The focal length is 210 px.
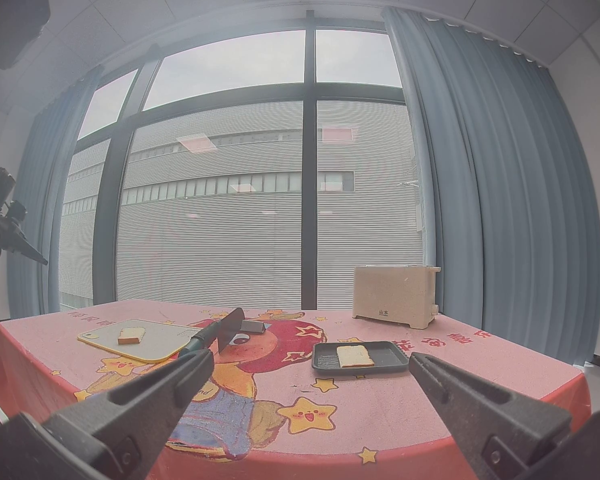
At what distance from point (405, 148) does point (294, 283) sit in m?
0.956

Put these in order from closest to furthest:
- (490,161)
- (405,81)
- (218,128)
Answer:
(490,161)
(405,81)
(218,128)

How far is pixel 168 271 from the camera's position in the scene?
1198 mm

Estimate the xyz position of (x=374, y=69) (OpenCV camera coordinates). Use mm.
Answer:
(474, -1138, 1127)

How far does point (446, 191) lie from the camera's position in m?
0.820

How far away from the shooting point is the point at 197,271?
116.2cm

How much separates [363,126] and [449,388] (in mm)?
1266

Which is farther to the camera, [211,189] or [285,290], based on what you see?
[211,189]

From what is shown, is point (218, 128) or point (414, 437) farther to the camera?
point (218, 128)

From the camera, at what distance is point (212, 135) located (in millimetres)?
1222

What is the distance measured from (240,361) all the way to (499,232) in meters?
1.232

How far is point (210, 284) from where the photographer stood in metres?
1.141

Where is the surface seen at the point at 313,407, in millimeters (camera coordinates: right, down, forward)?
(13, 194, 203)

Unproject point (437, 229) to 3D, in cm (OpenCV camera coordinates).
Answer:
(61.8, -5.3, 83.8)

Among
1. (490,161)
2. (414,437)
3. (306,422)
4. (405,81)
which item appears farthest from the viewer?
(405,81)

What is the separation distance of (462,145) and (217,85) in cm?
158.3

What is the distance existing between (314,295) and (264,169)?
724mm

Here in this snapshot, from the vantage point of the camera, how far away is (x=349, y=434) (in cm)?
15.5

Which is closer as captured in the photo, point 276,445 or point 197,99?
point 276,445

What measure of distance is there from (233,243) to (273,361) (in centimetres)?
89.1

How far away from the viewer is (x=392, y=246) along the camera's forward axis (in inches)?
39.70

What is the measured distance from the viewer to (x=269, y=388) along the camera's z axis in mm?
242

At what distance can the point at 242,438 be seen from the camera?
5.87 inches
